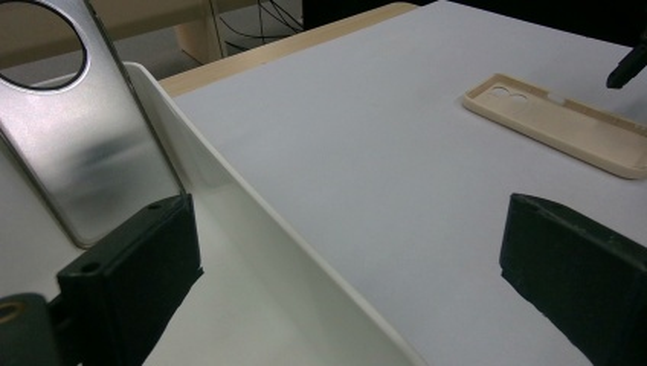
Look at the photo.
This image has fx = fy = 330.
> If you measured from the camera, would the surface at (37, 20) or the surface at (77, 80) be closer?
(A) the surface at (37, 20)
(B) the surface at (77, 80)
B
> what is distance of the surface at (280, 255) to the camera
(A) 26.0 centimeters
(B) 44.1 centimeters
(C) 15.4 centimeters
C
> Measure how far the surface at (312, 345) and the surface at (280, 255) are from each other.
(A) 6.6 centimeters
(B) 3.1 centimeters
A
> Please compare the surface at (321, 37) and the surface at (208, 171) and say which is nearer to the camera.
(A) the surface at (321, 37)
(B) the surface at (208, 171)
B
> Is the surface at (312, 345) further back in the scene than the surface at (331, 41)?
(A) Yes
(B) No
B
> Give me the direct distance from the surface at (37, 20) to the surface at (208, 171).
(A) 154.5 centimeters
(B) 838.3 centimeters
(C) 271.5 centimeters
(D) 477.1 centimeters
A
